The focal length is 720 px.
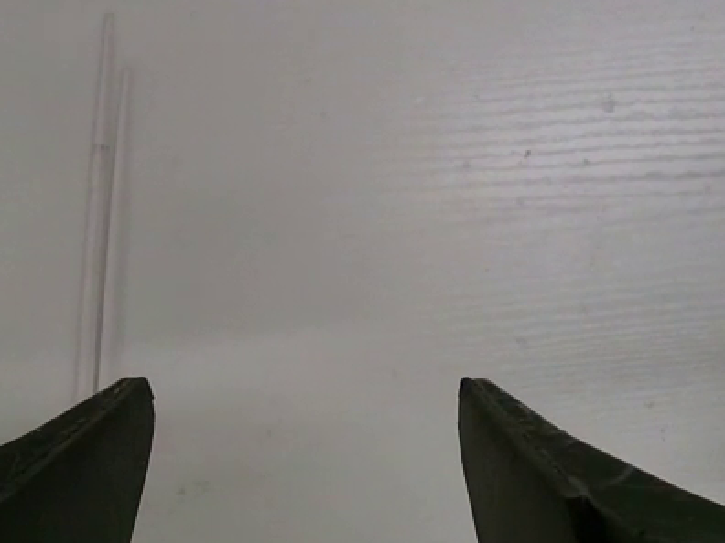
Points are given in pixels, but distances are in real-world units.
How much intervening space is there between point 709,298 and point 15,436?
26.2 centimetres

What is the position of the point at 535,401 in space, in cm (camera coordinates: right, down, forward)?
(6.2, 4.7, 26.0)

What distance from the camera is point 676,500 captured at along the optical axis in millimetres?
82

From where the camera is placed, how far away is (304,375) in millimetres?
262

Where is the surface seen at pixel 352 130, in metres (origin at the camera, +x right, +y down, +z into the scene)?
(-0.004, -0.051, 0.265)

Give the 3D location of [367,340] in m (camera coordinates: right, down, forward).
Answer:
(0.001, 0.026, 0.262)

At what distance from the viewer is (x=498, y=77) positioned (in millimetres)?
265

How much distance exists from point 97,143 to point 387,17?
0.117 metres

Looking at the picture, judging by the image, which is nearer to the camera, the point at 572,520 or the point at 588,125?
the point at 572,520

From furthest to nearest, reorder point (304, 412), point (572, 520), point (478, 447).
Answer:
point (304, 412) > point (478, 447) > point (572, 520)

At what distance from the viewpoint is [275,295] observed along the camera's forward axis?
0.263m

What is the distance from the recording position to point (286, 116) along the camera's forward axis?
0.266 metres

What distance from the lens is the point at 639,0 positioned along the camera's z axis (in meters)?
0.265

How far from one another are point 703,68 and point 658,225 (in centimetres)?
5.8

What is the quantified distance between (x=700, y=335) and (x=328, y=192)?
143mm

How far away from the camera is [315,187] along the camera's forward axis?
264 millimetres

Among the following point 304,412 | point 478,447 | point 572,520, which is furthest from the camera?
point 304,412

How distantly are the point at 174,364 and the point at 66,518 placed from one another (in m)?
0.168

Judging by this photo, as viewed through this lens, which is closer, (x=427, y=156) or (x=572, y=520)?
(x=572, y=520)

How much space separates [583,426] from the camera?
26.0cm

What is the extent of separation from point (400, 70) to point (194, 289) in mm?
110

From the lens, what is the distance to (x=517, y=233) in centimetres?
26.2

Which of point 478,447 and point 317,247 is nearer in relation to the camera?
point 478,447
